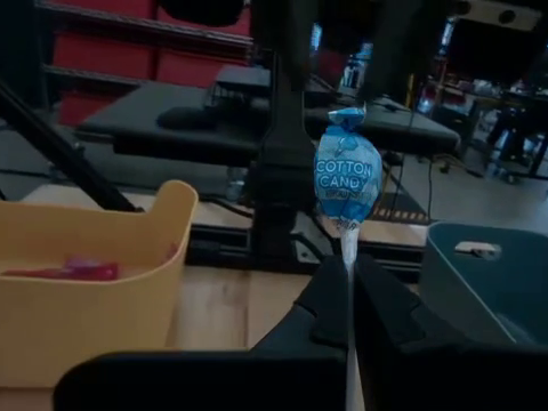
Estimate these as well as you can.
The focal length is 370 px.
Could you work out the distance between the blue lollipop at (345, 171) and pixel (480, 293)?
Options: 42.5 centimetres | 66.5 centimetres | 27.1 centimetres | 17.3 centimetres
42.5 centimetres

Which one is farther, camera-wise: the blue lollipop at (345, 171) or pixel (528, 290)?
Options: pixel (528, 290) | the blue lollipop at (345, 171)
pixel (528, 290)

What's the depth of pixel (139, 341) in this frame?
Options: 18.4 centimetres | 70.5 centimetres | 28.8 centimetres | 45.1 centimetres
28.8 centimetres

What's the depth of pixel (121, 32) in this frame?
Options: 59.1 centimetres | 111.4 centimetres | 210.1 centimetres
210.1 centimetres

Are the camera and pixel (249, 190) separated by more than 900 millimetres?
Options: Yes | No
No

